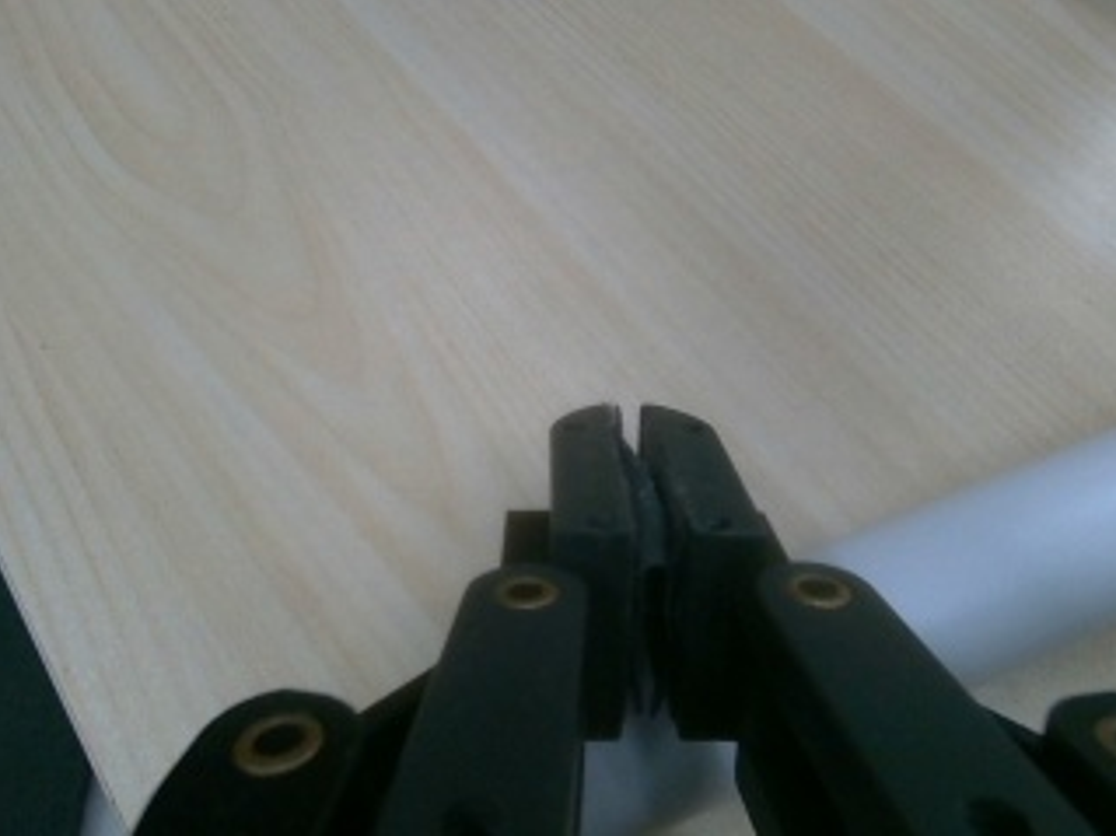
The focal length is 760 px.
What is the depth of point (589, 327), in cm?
14.0
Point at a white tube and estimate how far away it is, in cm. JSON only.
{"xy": [1044, 550], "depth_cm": 10.2}
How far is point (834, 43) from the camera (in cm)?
16.9
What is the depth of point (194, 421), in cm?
13.2
